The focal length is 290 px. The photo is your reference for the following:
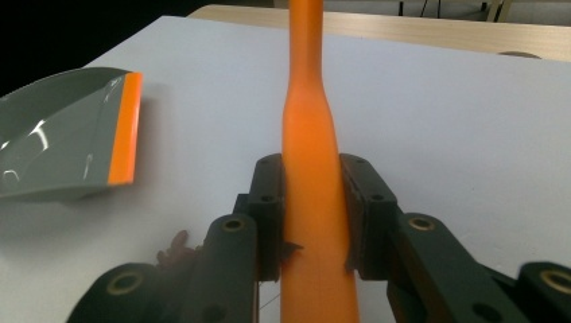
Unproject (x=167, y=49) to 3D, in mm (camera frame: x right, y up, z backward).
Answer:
(-176, 168, -437)

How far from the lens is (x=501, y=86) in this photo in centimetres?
24.2

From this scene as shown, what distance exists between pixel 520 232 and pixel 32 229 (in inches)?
14.01

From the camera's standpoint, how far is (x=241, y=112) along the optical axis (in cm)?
29.3

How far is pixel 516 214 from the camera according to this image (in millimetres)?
171

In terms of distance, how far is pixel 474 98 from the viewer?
23.9cm

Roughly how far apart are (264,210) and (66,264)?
21.7cm

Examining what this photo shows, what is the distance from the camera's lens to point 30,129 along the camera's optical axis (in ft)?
1.11

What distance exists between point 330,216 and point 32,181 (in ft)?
1.09

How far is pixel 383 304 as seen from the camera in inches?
6.08

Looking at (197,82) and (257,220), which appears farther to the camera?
(197,82)

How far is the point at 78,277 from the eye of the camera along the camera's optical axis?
20.4 cm

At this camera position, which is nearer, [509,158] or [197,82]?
[509,158]

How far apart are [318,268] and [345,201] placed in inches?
0.92

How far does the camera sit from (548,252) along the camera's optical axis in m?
0.15

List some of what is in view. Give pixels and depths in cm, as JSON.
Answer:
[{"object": "dustpan", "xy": [66, 135], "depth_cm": 32.6}]

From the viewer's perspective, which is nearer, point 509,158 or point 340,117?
point 509,158

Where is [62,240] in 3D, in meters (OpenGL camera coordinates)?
(-0.176, -0.063, -0.230)
